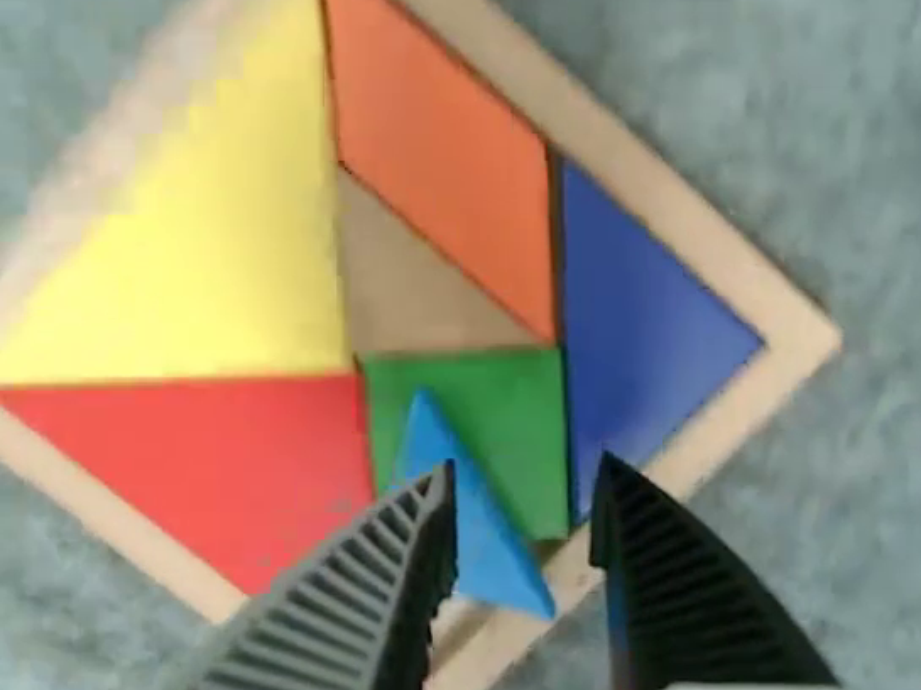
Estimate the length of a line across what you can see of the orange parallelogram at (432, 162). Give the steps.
Actual size ≈ 2.7 cm
Edges: (391, 209), (494, 93)
Size in the image = sqrt((494 - 391)^2 + (209 - 93)^2) = 155 px
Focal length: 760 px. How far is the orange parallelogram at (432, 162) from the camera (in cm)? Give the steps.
Distance = focal length * actual size / size in the image = 760 * 2.7 / 155 = 13.2 cm
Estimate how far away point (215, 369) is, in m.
0.144
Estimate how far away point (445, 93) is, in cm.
13.1
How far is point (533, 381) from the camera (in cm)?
14.1
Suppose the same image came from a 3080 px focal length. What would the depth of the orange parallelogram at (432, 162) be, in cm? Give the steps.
Distance = focal length * actual size / size in the image = 3080 * 2.7 / 155 = 53.7 cm
